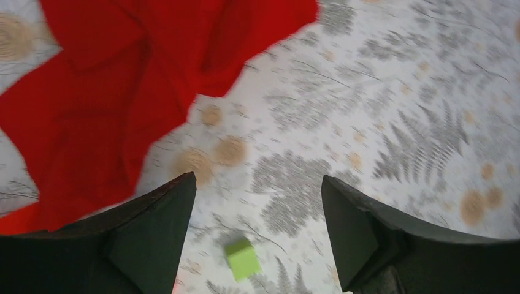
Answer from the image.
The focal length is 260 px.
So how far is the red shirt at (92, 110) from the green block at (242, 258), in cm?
18.0cm
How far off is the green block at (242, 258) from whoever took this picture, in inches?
9.4in
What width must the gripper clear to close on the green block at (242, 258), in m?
0.026m
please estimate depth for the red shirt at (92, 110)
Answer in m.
0.213m
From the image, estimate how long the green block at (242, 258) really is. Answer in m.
0.036m
